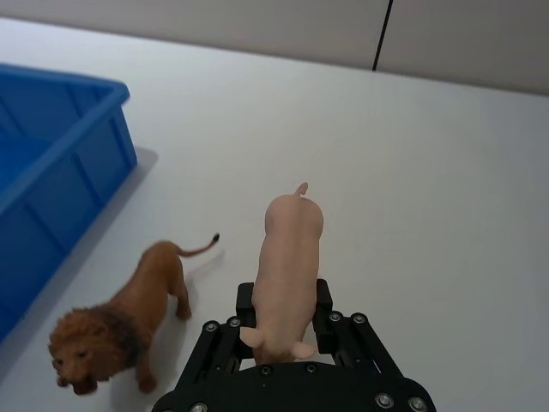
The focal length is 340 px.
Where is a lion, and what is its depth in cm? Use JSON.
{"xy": [129, 318], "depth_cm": 14.8}
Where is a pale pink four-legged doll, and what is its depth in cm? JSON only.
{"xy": [288, 249], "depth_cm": 15.7}
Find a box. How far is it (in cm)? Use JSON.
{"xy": [61, 154], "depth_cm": 20.4}
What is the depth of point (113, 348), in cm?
13.6
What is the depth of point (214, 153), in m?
0.317
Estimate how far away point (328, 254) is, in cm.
24.3
